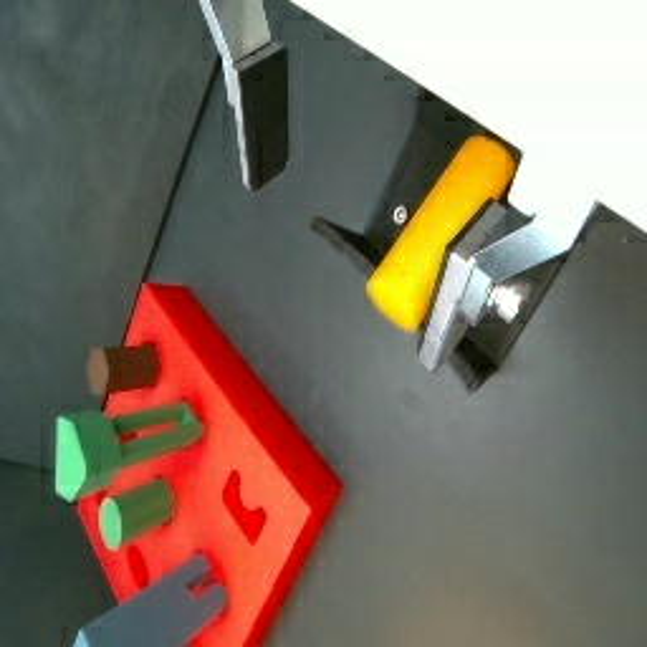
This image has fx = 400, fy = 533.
The photo places the board at [241, 468] at a depth of 312 mm.
Looking at pixel [375, 24] and pixel [324, 372], the one further back is pixel [324, 372].
The photo places pixel [516, 398] at a depth of 253 mm.
Pixel [120, 233] sits 425 mm from the camera.
Taking depth into account, pixel [375, 24] and the board at [241, 468] are 275 mm apart.
From the camera's viewpoint, the farther of pixel [253, 233] and pixel [415, 483] is pixel [253, 233].
